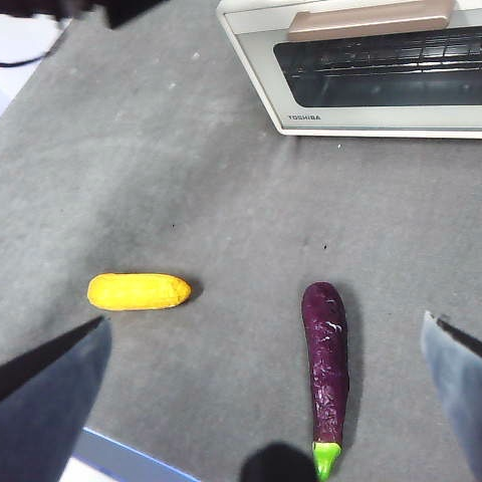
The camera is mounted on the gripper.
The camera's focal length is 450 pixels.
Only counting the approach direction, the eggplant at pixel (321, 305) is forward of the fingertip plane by twenty-five centimetres.
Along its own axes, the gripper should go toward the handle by eleven centimetres right and eleven centimetres up.
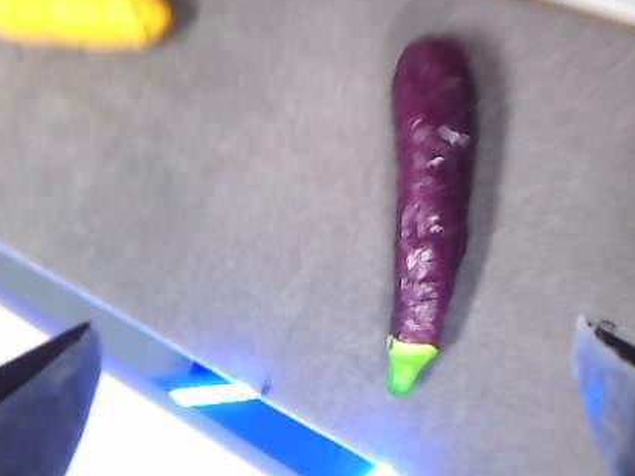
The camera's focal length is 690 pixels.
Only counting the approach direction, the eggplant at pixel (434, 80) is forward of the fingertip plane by twenty centimetres.
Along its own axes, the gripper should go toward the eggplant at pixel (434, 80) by four centimetres right and one centimetre up.
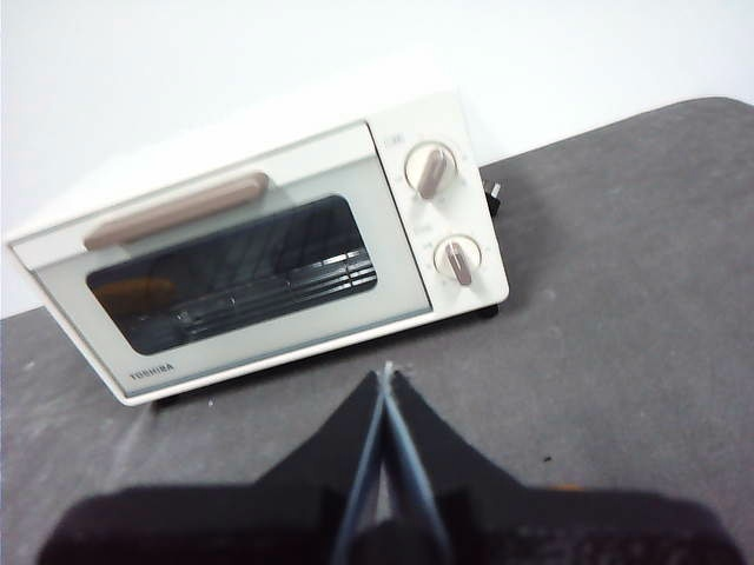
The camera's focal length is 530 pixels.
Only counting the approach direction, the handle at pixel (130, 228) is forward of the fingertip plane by twenty-four centimetres.
